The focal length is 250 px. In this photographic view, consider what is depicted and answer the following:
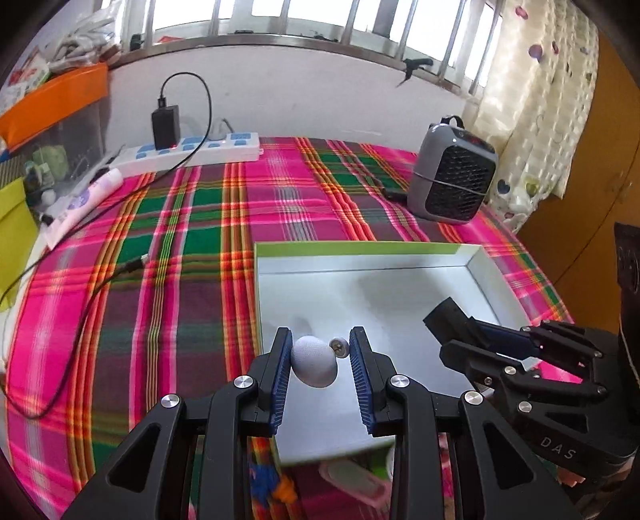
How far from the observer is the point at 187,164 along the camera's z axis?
30.7 cm

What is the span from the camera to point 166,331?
15.3 cm

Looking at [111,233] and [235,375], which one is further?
[111,233]

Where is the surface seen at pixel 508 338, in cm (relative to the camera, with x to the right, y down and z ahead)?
(12.3, 4.4, 12.3)

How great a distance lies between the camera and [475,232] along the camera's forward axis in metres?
0.327

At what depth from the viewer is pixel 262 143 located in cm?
39.9

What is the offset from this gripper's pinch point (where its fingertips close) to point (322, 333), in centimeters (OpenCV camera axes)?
(0.2, 1.0, 4.6)

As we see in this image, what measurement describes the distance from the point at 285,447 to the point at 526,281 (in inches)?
14.88

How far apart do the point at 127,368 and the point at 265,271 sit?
0.137 meters

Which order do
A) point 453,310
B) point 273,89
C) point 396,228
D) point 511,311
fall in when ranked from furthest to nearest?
point 273,89 → point 396,228 → point 511,311 → point 453,310

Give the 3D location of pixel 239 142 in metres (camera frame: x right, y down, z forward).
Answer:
(-0.123, -0.197, 0.323)

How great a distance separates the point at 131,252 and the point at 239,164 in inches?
8.15

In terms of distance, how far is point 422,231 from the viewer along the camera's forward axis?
0.957 feet

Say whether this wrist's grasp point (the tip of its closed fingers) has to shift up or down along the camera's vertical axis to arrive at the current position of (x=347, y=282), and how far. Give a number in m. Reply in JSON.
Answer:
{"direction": "up", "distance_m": 0.026}

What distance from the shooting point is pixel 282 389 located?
0.083 m

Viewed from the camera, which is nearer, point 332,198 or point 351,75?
point 332,198

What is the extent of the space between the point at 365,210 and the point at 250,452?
275 mm

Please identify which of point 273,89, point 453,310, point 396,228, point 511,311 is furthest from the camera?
point 273,89

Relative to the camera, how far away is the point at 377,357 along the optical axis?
3.68 inches

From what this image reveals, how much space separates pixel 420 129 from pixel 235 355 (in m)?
0.674

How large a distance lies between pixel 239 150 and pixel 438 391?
381 millimetres

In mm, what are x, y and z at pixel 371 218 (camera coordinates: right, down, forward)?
(62, -64, 288)

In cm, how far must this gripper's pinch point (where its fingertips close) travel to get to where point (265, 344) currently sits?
5.2

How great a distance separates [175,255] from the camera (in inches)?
7.81

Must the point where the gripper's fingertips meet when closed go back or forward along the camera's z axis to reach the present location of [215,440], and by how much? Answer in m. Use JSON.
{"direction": "back", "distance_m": 0.080}

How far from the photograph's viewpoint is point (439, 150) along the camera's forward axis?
235mm

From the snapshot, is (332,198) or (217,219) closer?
(217,219)
